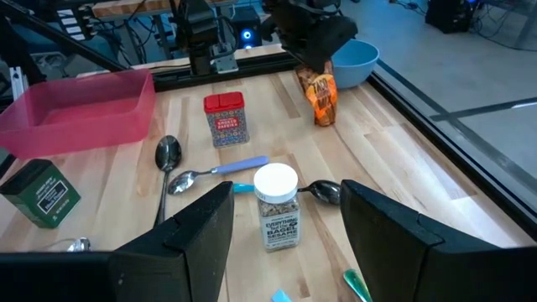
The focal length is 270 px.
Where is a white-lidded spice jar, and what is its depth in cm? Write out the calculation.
Position in the image: (274, 177)
Opposite edges: (259, 208), (298, 204)
Apparent size = √((298 - 259)² + (208 - 204)²) = 39 px
Real size ≈ 4.1 cm
Distance = focal length · real size / apparent size = 270 · 4.1 / 39 = 28.4 cm
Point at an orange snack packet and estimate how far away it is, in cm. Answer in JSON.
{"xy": [317, 84], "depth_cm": 47.5}
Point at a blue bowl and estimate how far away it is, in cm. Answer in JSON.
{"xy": [355, 58], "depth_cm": 62.7}
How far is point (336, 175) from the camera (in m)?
0.42
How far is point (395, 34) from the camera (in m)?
3.08
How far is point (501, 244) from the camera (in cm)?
31.7
